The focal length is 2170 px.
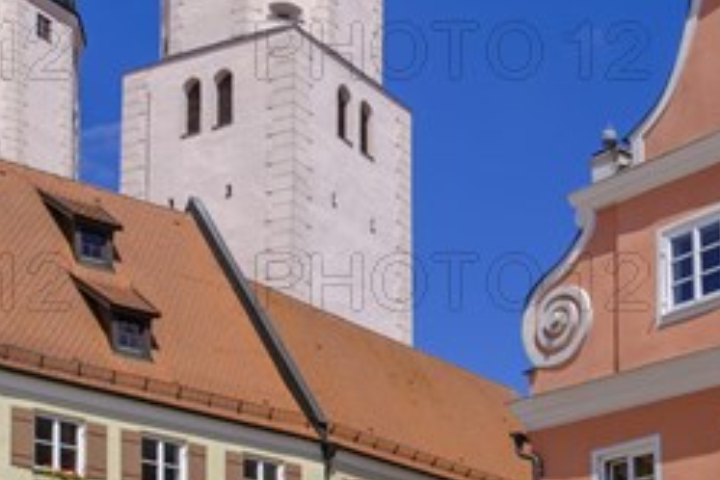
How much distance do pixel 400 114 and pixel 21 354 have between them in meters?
41.5

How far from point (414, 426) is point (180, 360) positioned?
26.8 feet

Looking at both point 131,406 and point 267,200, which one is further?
point 267,200

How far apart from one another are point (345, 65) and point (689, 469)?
49811mm

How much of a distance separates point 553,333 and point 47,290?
14550mm

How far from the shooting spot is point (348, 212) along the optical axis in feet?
236

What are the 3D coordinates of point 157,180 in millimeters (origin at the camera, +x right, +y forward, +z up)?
(-6655, 72403, 1970)

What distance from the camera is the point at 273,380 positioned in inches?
1689

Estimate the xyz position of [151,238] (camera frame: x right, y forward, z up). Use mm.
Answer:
(-4232, 44863, 40)

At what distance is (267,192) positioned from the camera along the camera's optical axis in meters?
69.5

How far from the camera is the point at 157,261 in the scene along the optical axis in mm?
44149

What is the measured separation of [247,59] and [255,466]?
32.6m

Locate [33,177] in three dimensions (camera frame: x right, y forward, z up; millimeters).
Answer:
(-6356, 43031, 1227)

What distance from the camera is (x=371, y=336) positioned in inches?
2021

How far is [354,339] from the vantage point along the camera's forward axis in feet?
164

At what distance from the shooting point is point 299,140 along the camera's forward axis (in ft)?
229

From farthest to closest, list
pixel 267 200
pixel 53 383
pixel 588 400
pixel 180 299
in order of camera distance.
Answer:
pixel 267 200, pixel 180 299, pixel 53 383, pixel 588 400

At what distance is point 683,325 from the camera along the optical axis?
25218 mm

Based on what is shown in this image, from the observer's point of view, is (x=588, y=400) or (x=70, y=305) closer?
(x=588, y=400)

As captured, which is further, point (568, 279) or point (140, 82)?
point (140, 82)

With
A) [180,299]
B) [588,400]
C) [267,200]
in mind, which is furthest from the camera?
[267,200]

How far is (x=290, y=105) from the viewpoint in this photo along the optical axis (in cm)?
6979

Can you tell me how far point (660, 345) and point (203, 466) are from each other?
15.2 m
